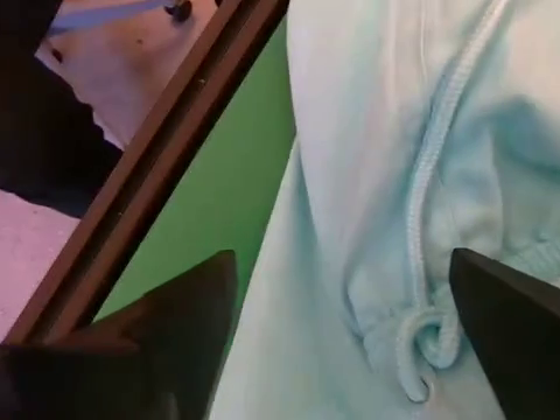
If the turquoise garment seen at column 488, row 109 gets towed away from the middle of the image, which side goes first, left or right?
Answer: right
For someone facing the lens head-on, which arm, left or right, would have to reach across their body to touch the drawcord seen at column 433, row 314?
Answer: right
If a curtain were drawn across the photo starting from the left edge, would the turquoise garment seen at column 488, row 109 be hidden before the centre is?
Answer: no
